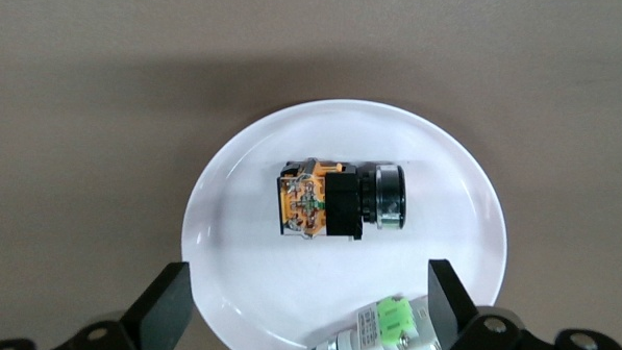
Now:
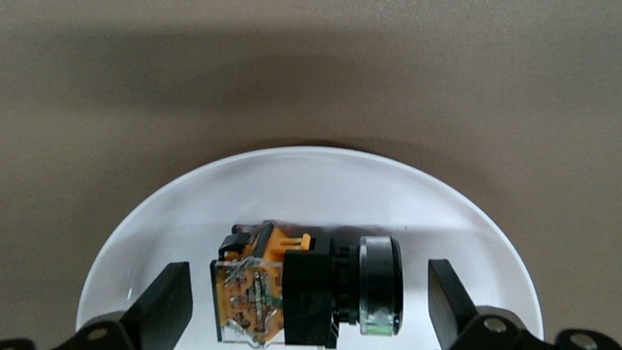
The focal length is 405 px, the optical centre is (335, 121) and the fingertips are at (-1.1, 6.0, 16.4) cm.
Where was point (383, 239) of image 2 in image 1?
[393, 167]
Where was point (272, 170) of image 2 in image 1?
[313, 120]
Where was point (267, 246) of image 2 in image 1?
[313, 169]
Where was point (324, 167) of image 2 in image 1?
[350, 117]
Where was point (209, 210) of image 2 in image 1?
[270, 150]
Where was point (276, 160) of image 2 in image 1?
[316, 114]
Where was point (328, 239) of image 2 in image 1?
[354, 167]
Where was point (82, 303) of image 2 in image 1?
[187, 213]
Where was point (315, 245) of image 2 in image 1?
[346, 169]
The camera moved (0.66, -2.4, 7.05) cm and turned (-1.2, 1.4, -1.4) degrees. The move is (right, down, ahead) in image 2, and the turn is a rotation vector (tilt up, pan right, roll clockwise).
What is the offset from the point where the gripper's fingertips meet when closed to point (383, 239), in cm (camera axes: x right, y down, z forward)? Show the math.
In image 1: (393, 167)
Lens distortion: small
Corrected for the turn = (393, 167) rotated by (1.2, -1.4, 1.4) degrees = (382, 160)
Disparity in y = 160 − 239 = -79 px
Pixels from centre = 160 − 121 = 39 px
Depth = (focal length × move down − pixels from centre × move ahead) ÷ disparity = (405 × (-2.4) − 39 × 7.05) ÷ (-79) = (-972 − 274.95) ÷ (-79) = -1246.95 ÷ (-79) = 15.8 cm
Right of the camera = (x − centre x) × depth ÷ focal length = (383 − 335) × 15.8 ÷ 405 = 1.9 cm
Down from the camera = (y − centre y) × depth ÷ focal length = (239 − 121) × 15.8 ÷ 405 = 4.6 cm
From the fingertips = (right, down, depth) − fingertips = (1.9, 4.6, 15.8) − (-1.1, 6.0, 16.4) = (3.0, -1.4, -0.6) cm
Would the fingertips close on that exact spot? maybe
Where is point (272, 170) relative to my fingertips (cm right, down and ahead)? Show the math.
In image 1: (313, 120)
Lens distortion: small
Corrected for the turn = (313, 120) rotated by (1.2, -1.4, 1.4) degrees = (303, 111)
Disparity in y = 111 − 170 = -59 px
Pixels from centre = 111 − 121 = -10 px
Depth = (focal length × move down − pixels from centre × move ahead) ÷ disparity = (405 × (-2.4) − (-10) × 7.05) ÷ (-59) = (-972 − (-70.5)) ÷ (-59) = -901.5 ÷ (-59) = 15.3 cm
Right of the camera = (x − centre x) × depth ÷ focal length = (272 − 335) × 15.3 ÷ 405 = -2.4 cm
Down from the camera = (y − centre y) × depth ÷ focal length = (170 − 121) × 15.3 ÷ 405 = 1.9 cm
From the fingertips = (right, down, depth) − fingertips = (-2.4, 1.9, 15.3) − (-1.1, 6.0, 16.4) = (-1.3, -4.1, -1.1) cm
Would the fingertips close on that exact spot? no
